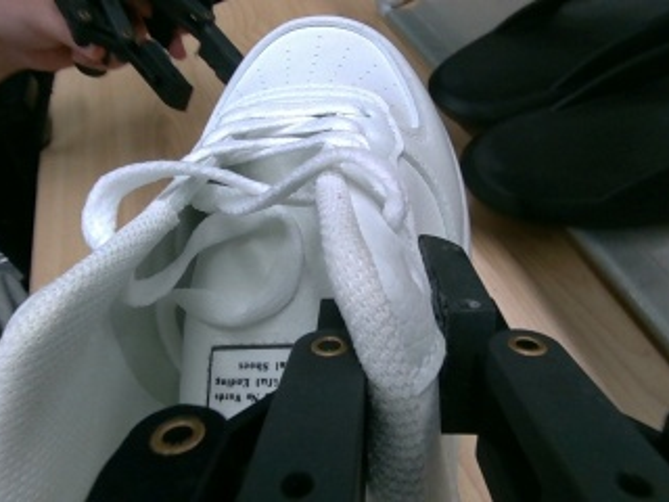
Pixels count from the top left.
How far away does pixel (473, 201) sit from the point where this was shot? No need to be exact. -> 303 mm.
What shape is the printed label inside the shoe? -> The label looks rectangular, with a dark border.
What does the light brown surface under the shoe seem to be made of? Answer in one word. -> Wood
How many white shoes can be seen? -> There is one white shoe.
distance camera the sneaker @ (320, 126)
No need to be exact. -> 128 mm.
